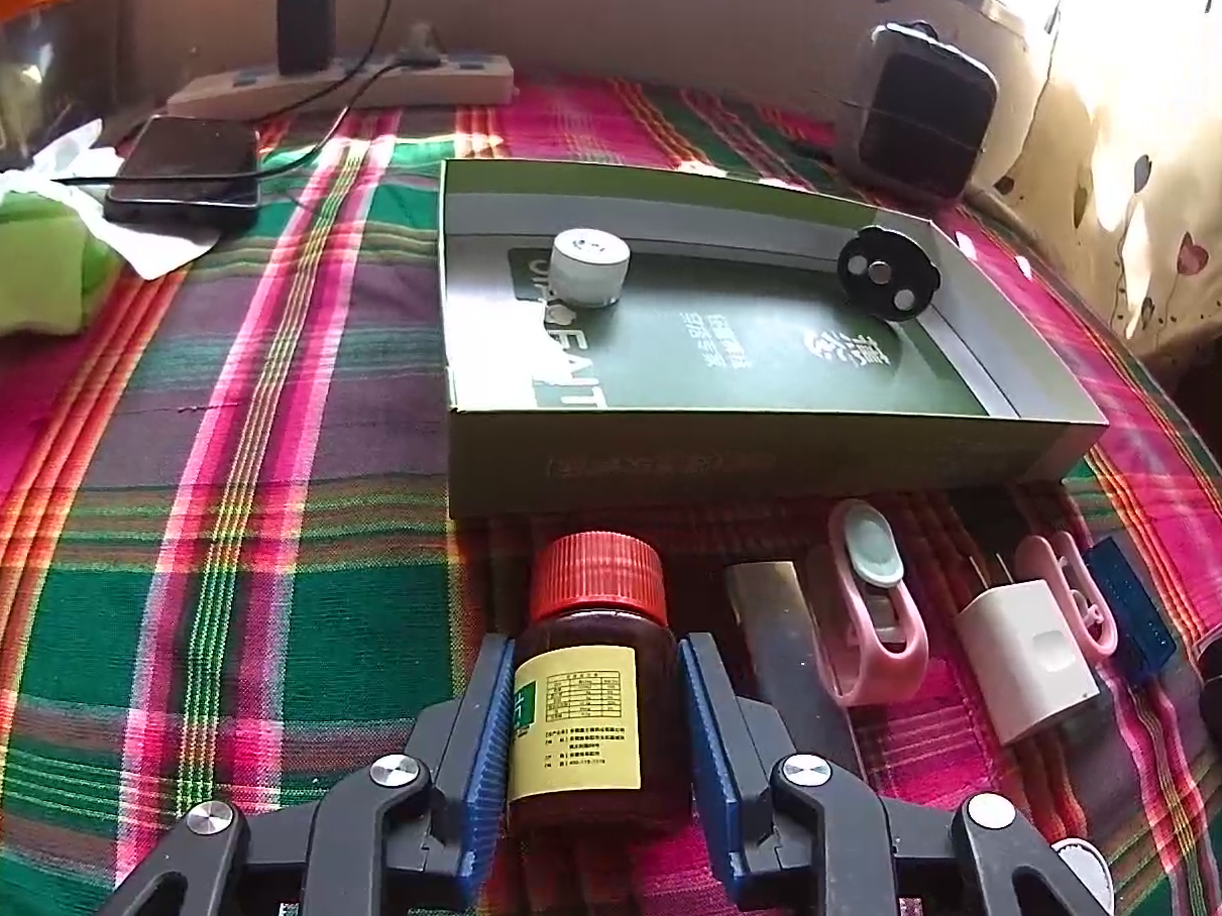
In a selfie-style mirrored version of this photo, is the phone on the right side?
yes

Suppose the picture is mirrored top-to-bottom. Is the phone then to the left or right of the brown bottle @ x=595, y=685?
left

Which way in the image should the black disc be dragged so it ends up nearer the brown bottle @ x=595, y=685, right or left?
left

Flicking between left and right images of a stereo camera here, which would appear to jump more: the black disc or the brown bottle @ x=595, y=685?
the brown bottle

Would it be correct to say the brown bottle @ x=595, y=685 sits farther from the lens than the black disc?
no

